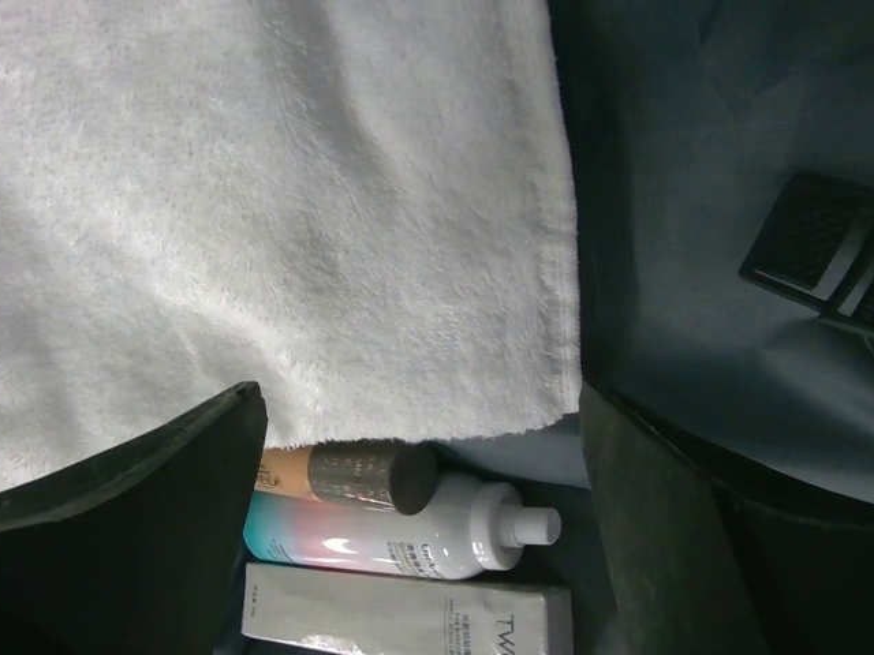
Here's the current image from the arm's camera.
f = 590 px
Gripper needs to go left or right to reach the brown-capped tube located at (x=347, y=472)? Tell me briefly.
Left, I think.
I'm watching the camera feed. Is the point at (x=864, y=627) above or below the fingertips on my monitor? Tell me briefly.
In the image, the point at (x=864, y=627) is below the fingertips.
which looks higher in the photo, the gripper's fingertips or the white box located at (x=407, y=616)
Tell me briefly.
The gripper's fingertips are higher in the photo.
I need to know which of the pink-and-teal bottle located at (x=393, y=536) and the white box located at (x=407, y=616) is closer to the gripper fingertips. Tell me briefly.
The pink-and-teal bottle.
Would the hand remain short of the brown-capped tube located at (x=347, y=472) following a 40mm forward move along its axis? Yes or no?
no
